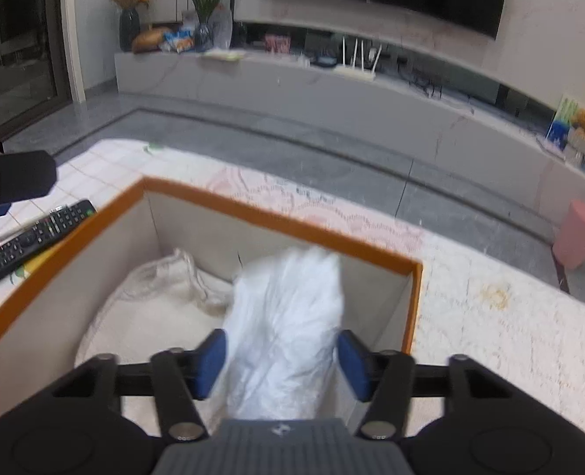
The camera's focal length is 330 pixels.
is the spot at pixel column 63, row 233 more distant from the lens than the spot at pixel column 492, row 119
No

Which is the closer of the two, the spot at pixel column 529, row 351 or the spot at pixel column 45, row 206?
The spot at pixel column 529, row 351

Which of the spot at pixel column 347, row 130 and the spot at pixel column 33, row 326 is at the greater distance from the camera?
The spot at pixel column 347, row 130

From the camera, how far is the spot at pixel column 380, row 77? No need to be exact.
141 centimeters

